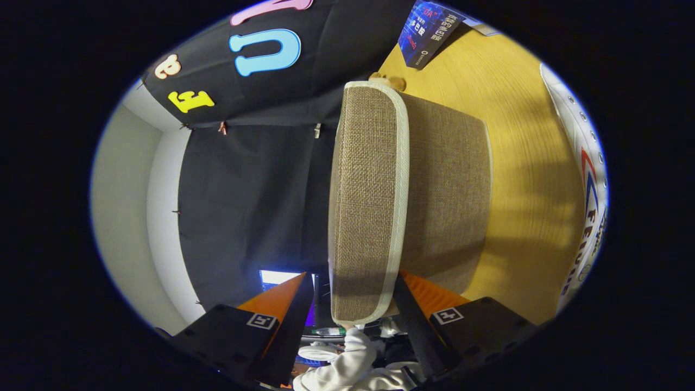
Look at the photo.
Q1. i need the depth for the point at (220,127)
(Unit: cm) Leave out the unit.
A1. 97

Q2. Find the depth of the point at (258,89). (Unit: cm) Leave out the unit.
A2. 66

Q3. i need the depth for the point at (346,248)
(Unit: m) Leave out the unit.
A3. 0.11

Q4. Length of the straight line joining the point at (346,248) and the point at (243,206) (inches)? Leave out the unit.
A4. 47

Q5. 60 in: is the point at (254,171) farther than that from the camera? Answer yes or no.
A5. No

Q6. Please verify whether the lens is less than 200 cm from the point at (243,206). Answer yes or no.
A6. Yes

